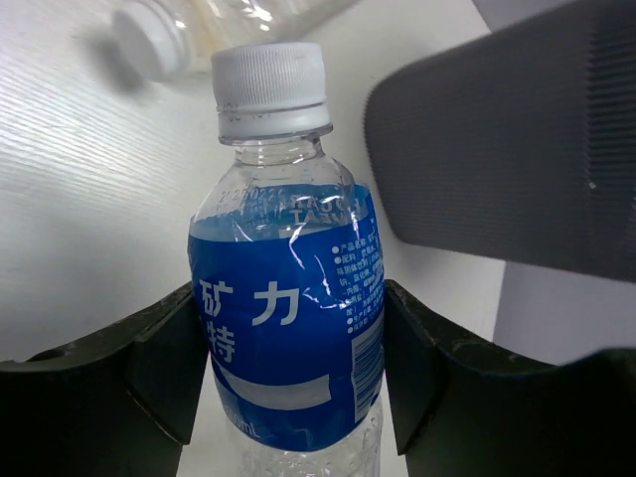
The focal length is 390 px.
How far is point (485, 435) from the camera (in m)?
0.059
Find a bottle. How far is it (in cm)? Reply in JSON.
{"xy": [285, 250], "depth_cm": 9.6}
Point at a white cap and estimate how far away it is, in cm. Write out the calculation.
Position in the image: (270, 94)
Edges: (215, 97), (324, 83)
Size in the image = √((324 − 215)² + (97 − 83)²) = 110 px
Actual size ≈ 3.0 cm
Depth = focal length × actual size / size in the image = 390 × 3.0 / 110 = 10.6 cm
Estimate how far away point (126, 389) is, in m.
0.080
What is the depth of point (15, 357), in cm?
21.6
